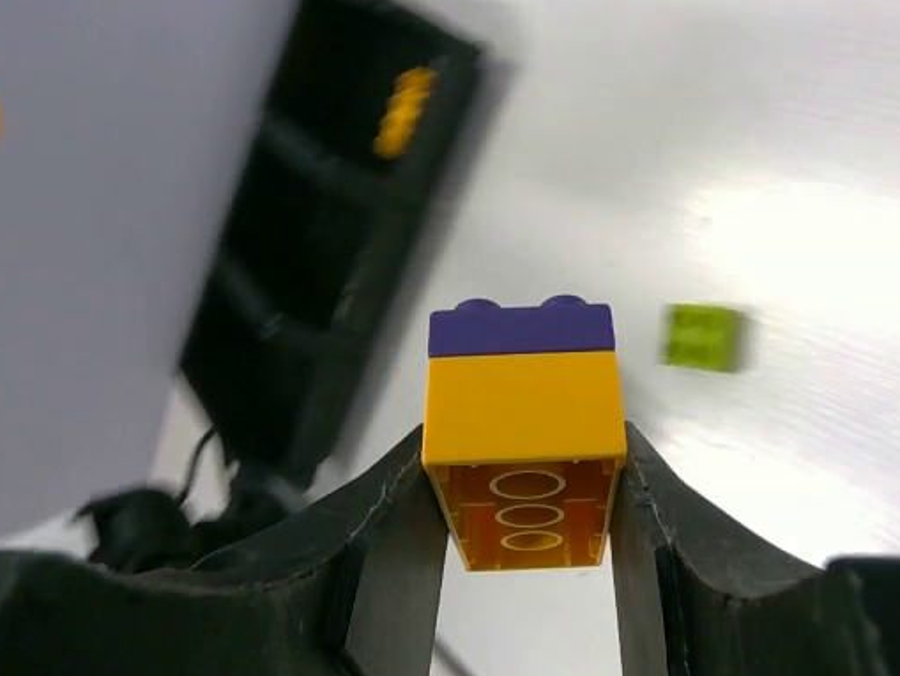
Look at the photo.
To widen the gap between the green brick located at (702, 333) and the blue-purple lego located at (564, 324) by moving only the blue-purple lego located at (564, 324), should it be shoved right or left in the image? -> left
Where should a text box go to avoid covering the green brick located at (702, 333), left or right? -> left
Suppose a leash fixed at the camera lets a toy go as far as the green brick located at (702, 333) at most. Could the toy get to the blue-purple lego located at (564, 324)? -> yes
